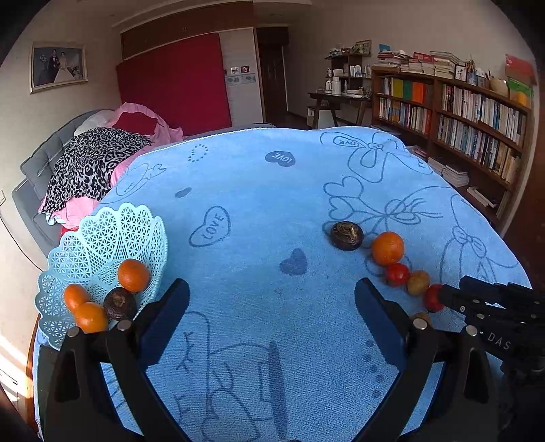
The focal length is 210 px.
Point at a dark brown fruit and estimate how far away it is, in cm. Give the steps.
Position in the image: (347, 235)
Edges: (343, 249), (350, 221)
Apparent size = sqrt((350 - 343)**2 + (249 - 221)**2) = 29 px
Physical size ~ 3.4 cm
Depth = focal length * physical size / apparent size = 210 * 3.4 / 29 = 24.6 cm
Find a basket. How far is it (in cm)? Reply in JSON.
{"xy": [99, 244], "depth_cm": 23.2}
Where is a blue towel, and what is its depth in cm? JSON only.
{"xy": [271, 353], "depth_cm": 15.2}
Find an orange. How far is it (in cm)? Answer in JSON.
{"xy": [133, 275], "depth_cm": 18.5}
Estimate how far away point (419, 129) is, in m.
1.331
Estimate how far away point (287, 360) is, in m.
0.146
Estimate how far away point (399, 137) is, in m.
1.690
